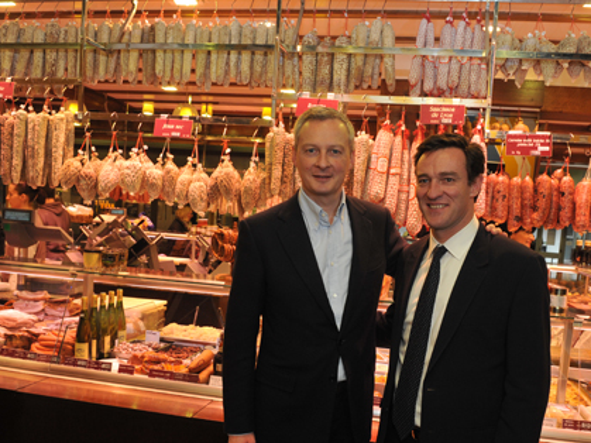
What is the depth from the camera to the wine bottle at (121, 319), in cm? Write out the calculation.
Edges: (120, 288), (121, 342)
True span across the view ~ 34.4 cm
Span in the image = sqrt((121 - 120)**2 + (342 - 288)**2) = 54 px
Focal length ~ 540 px
Distance from the camera = focal length * true span / span in the image = 540 * 34.4 / 54 = 344.0 cm
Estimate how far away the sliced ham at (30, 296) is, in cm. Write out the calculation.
Edges: (15, 295), (49, 295)
True span across the view ~ 23.0 cm
Span in the image = 49 - 15 = 34 px
Distance from the camera = focal length * true span / span in the image = 540 * 23.0 / 34 = 365.3 cm
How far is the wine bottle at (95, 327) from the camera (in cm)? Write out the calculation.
Edges: (95, 295), (95, 360)
True span across the view ~ 39.7 cm
Span in the image = 360 - 295 = 65 px
Distance from the camera = focal length * true span / span in the image = 540 * 39.7 / 65 = 329.8 cm
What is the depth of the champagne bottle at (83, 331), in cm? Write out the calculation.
Edges: (85, 296), (81, 359)
True span across the view ~ 37.7 cm
Span in the image = sqrt((85 - 81)**2 + (359 - 296)**2) = 63 px
Distance from the camera = focal length * true span / span in the image = 540 * 37.7 / 63 = 323.1 cm
